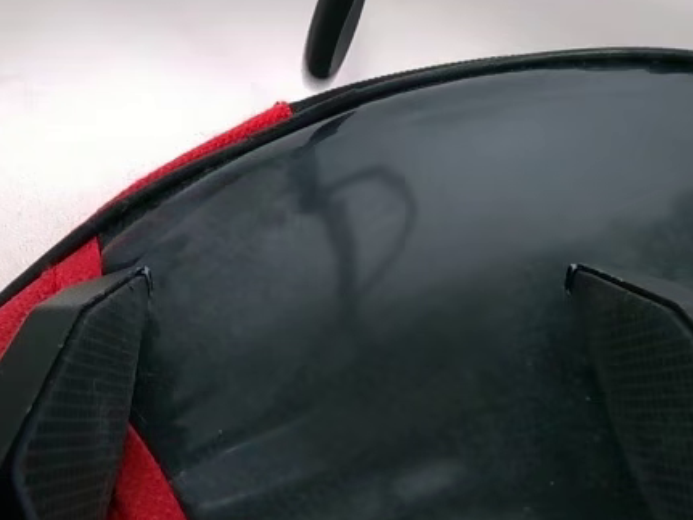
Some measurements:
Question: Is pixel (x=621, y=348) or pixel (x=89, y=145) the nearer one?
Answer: pixel (x=621, y=348)

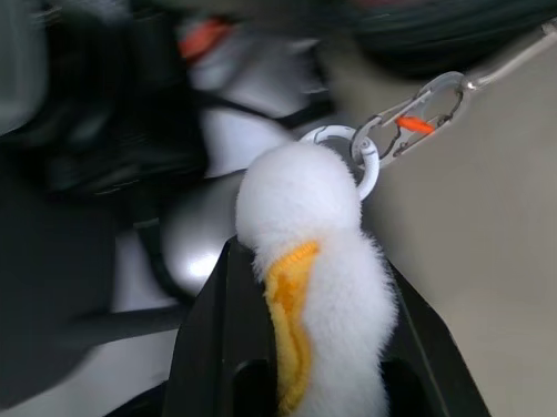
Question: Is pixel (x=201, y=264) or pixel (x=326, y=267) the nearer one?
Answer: pixel (x=326, y=267)

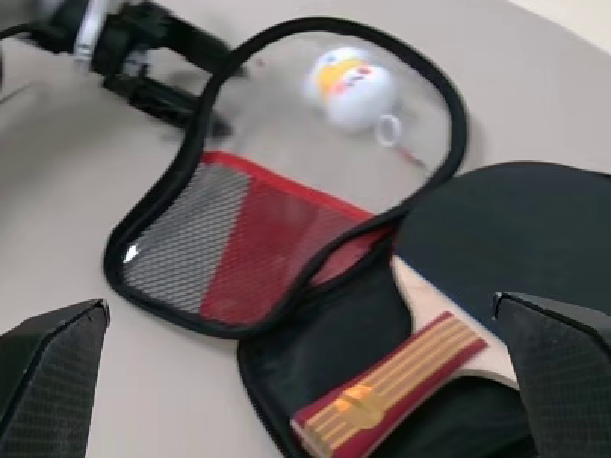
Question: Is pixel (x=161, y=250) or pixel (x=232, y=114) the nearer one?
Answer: pixel (x=161, y=250)

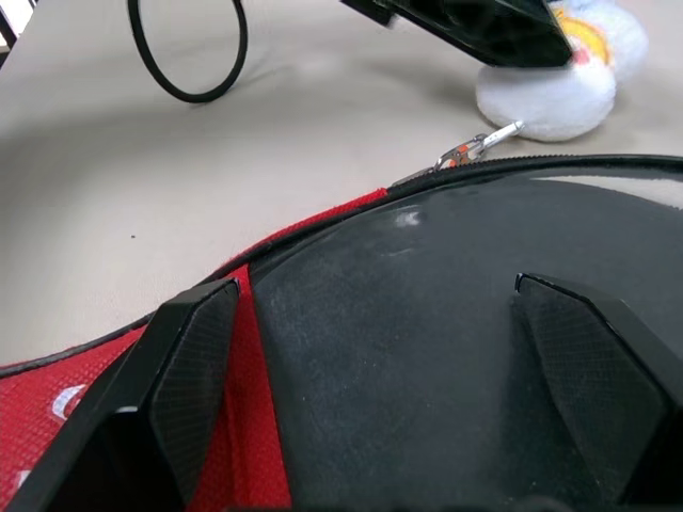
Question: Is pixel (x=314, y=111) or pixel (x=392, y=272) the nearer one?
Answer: pixel (x=392, y=272)

